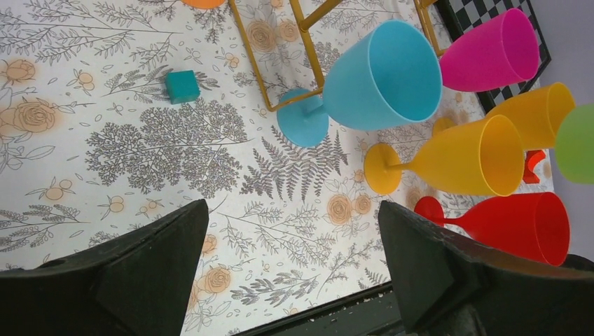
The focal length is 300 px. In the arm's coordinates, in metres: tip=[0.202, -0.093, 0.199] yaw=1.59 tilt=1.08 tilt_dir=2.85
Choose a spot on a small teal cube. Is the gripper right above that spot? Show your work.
Small teal cube: pixel (180, 80)
Going straight down, the gripper lands at: (206, 208)
Error right in the picture ≈ -0.036 m
Error up in the picture ≈ 0.122 m
Picture right, in the arm's axes = (cos(yaw), sin(yaw)) = (cos(1.59), sin(1.59)) = (-0.019, 1.000)
Picture up, in the arm's axes = (-sin(yaw), cos(yaw)) = (-1.000, -0.019)
Move = error right * picture right + error up * picture up = -0.036 * (-0.019, 1.000) + 0.122 * (-1.000, -0.019) = (-0.121, -0.038) m
New position = tip + move = (0.202, -0.093) + (-0.121, -0.038) = (0.081, -0.131) m
Length of the move = sqrt((-0.121)^2 + (-0.038)^2) = 0.127 m
Lined up (within 0.02 m)? 0.127 >= 0.02, so no
